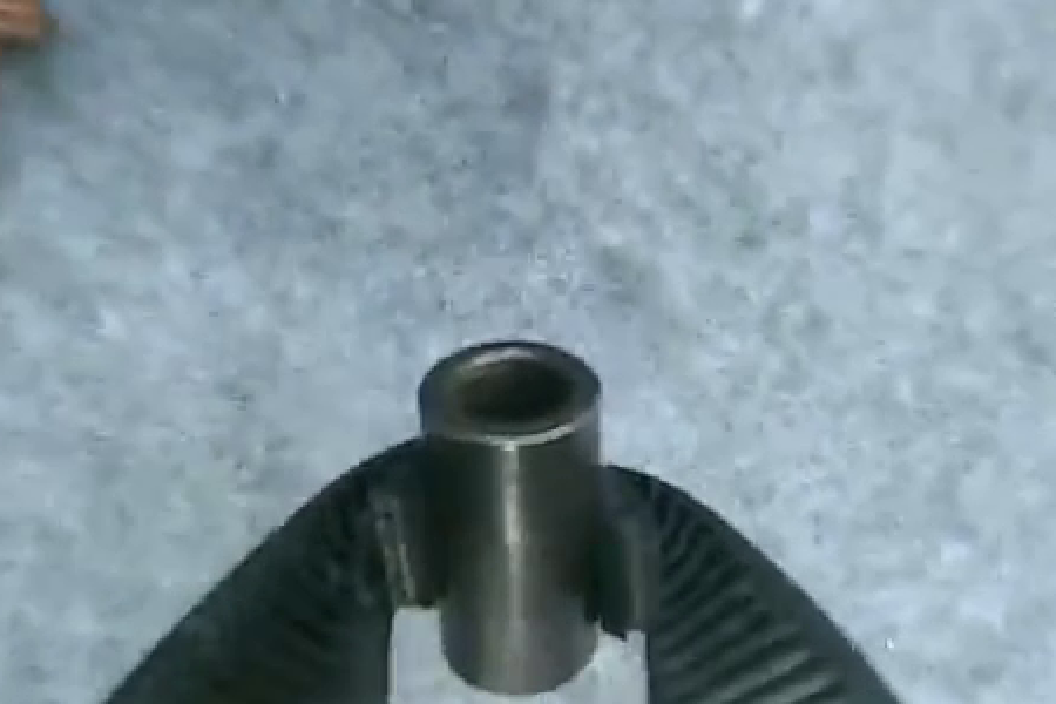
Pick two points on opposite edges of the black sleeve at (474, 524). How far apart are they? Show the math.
Actual span ≈ 2.5 cm
Endpoints: (378, 540), (614, 502)
Span in pixels = √((614 - 378)² + (540 - 502)²) = 239 px
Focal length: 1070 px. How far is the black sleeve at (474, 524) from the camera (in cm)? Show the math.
Depth = focal length × actual span / span in pixels = 1070 × 2.5 / 239 = 11.2 cm
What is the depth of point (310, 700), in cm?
8.5
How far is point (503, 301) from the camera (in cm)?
15.3
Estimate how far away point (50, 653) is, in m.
0.16
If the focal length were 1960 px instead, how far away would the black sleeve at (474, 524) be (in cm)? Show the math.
Depth = focal length × actual span / span in pixels = 1960 × 2.5 / 239 = 20.5 cm
